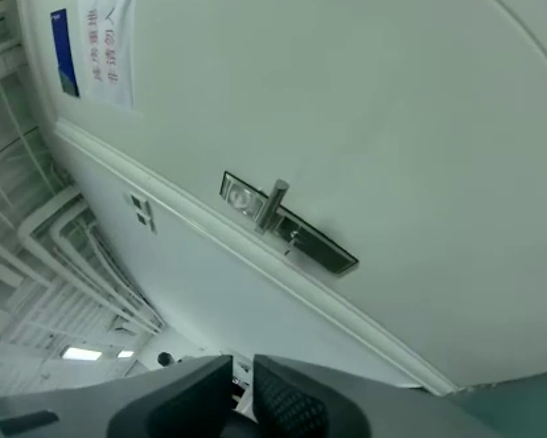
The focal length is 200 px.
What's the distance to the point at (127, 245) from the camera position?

I'd estimate 122.7 cm.

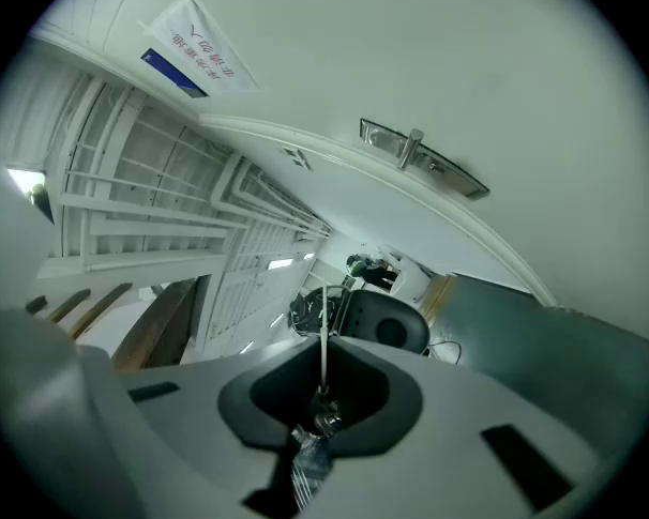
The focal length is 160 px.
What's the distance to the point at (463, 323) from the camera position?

I'd estimate 101.2 cm.

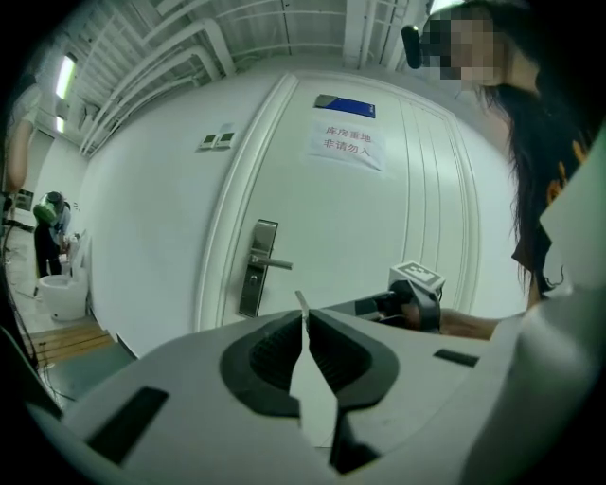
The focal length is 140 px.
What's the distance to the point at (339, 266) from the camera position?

I'd estimate 43.8 cm.

